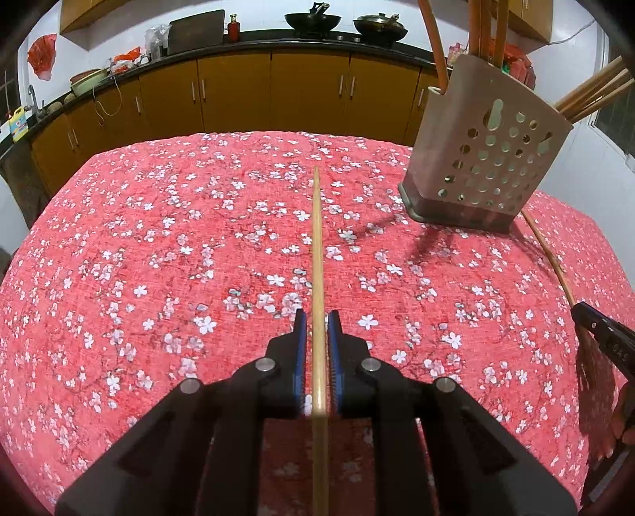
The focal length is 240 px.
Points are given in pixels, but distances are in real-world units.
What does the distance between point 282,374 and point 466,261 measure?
0.547 feet

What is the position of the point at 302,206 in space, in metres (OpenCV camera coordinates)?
(-0.011, -0.041, 0.191)

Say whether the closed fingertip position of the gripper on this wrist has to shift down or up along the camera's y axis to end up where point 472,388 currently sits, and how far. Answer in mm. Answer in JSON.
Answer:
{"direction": "down", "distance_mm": 41}

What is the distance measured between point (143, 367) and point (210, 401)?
74mm

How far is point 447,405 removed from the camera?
55 mm

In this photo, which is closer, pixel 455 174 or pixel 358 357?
pixel 358 357

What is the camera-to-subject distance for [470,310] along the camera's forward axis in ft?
0.461

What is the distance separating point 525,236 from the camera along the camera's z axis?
204 millimetres

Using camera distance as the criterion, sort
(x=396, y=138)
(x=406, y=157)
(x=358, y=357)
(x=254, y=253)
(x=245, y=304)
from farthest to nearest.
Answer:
(x=396, y=138) → (x=406, y=157) → (x=254, y=253) → (x=245, y=304) → (x=358, y=357)

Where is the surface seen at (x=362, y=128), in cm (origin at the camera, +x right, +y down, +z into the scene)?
(24.8, -70.8, 117.9)

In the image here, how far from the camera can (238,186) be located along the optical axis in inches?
8.03

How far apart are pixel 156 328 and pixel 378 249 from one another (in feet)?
0.504

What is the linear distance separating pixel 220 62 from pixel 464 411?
136.0cm

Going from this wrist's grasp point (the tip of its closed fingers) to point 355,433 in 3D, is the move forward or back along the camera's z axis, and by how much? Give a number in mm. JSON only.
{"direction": "back", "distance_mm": 37}

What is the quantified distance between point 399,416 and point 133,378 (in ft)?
0.432

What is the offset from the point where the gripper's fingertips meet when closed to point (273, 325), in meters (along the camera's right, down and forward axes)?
(-0.023, 0.001, -0.004)

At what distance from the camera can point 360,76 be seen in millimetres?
946

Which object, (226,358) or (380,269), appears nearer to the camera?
(226,358)

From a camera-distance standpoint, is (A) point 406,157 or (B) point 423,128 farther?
(A) point 406,157

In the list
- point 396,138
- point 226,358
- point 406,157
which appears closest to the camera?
point 226,358

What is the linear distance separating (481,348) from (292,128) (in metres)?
1.307

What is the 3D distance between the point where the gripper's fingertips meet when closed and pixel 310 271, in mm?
34

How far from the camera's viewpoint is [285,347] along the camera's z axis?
8.6 cm

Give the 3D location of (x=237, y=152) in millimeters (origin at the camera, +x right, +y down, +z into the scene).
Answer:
(-87, -119, 243)

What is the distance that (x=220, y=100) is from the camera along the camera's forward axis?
98.8 centimetres

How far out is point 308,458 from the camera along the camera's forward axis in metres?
0.084

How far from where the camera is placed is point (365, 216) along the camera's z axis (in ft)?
0.623
